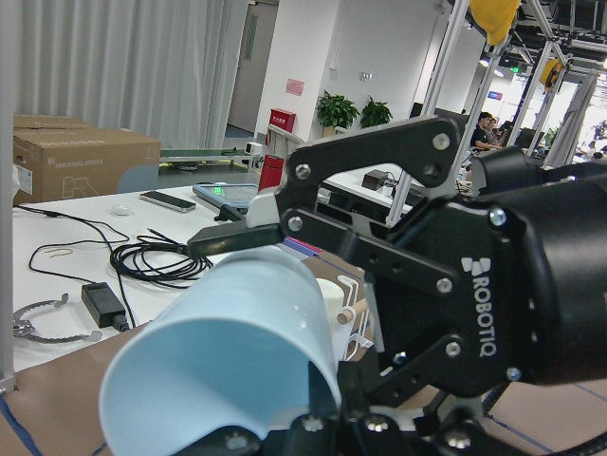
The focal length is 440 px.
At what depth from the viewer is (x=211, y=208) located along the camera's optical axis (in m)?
1.443

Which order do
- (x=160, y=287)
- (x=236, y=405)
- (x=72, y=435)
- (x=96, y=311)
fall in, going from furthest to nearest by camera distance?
(x=160, y=287) → (x=96, y=311) → (x=72, y=435) → (x=236, y=405)

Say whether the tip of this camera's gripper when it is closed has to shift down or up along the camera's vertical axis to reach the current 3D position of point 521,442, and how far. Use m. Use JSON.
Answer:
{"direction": "down", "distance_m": 0.254}

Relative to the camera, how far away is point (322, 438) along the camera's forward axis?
10.8 centimetres

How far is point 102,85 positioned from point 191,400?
3.902m

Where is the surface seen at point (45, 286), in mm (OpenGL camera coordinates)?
(-498, -112, -833)

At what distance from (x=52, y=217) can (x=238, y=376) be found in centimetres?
112.3

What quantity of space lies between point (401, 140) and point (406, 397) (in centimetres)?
9.8

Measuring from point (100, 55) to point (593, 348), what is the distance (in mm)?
3948

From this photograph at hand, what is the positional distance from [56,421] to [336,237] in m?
0.483

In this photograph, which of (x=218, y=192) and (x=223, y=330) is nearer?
(x=223, y=330)

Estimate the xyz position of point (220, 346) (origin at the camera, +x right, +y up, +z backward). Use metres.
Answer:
(-0.036, -0.049, -0.179)

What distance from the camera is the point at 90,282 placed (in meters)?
0.877

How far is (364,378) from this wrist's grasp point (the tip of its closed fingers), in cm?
2.0

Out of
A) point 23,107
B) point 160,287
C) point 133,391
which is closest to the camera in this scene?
point 133,391

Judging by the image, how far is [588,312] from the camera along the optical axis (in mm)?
137

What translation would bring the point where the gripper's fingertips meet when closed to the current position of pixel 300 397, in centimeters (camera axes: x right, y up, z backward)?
(-1.5, -0.9, -1.3)

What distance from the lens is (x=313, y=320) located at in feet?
0.478

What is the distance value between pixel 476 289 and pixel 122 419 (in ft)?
0.421

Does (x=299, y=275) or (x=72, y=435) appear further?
(x=72, y=435)

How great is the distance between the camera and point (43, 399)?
50.3 centimetres

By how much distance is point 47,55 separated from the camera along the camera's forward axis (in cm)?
309.9

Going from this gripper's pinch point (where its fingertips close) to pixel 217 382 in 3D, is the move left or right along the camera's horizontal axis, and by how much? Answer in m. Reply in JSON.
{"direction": "left", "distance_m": 0.047}

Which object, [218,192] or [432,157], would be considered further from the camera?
[218,192]

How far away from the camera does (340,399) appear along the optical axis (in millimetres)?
126

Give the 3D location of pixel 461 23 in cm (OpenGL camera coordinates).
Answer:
(41.1, 54.5, -116.9)

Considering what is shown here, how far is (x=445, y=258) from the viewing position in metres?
0.161
